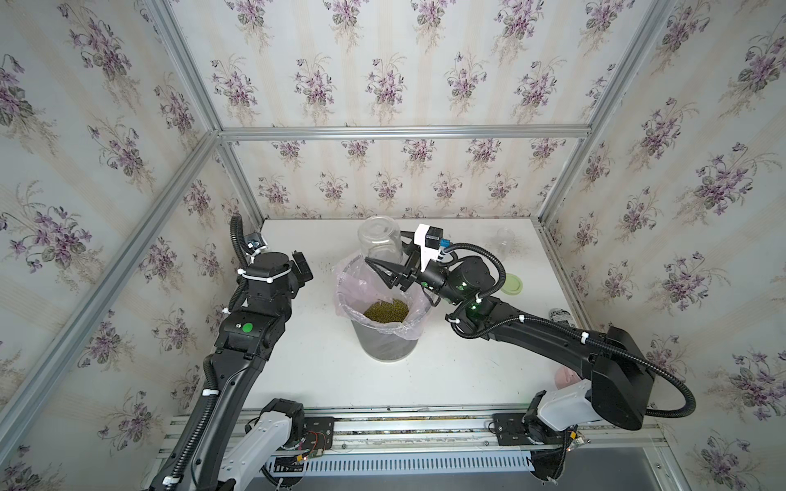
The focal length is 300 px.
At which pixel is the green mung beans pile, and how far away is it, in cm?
(394, 310), 92.5 cm
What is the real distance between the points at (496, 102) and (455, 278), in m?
0.678
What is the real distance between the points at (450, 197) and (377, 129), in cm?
40.3
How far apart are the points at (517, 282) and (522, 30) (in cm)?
74.2
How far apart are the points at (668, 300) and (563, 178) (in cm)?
54.0
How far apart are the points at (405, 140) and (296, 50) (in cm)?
41.1
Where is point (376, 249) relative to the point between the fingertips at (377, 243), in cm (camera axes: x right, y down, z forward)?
-0.4, 1.4, 4.0
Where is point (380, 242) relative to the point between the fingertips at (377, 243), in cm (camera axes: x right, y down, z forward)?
1.0, -0.1, -6.0
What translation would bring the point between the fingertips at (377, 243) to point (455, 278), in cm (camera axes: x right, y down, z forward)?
14.7, 6.6, -6.6
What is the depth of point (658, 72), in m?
0.766
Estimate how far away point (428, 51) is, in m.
0.834
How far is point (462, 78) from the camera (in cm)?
88.7
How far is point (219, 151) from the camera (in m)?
0.976
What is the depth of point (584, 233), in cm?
105.1
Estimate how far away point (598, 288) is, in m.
0.985
